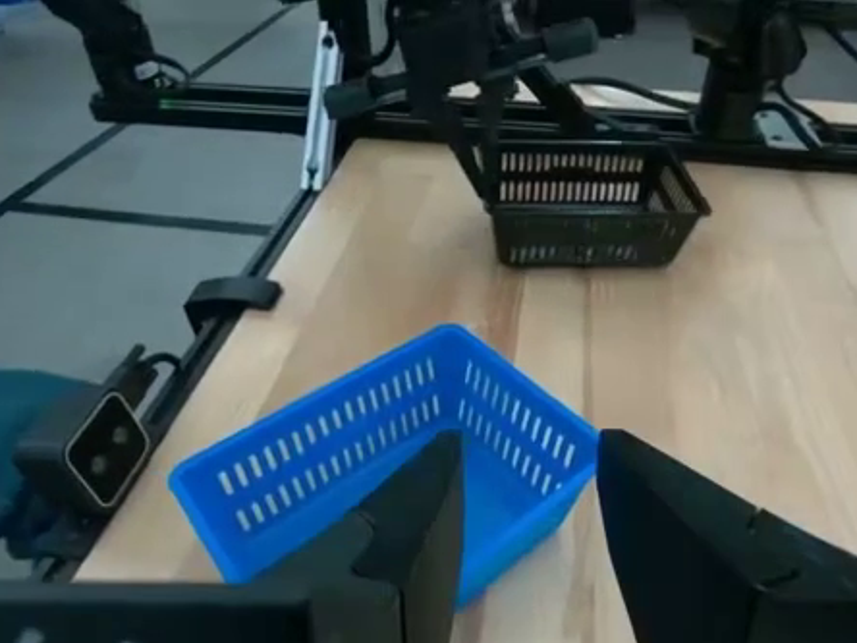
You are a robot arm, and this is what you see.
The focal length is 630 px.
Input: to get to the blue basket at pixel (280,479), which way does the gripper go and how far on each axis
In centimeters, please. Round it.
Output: left: 10cm, down: 10cm and forward: 15cm
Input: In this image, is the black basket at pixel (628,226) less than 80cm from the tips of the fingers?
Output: yes
